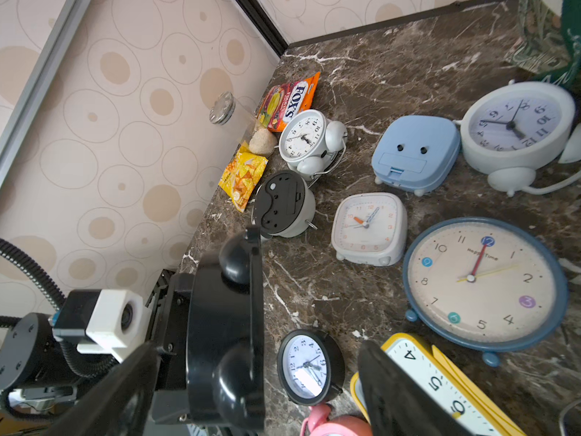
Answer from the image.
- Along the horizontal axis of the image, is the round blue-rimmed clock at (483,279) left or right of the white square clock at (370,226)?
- Right.
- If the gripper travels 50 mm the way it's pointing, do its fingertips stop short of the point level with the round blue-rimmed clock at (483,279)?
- Yes.
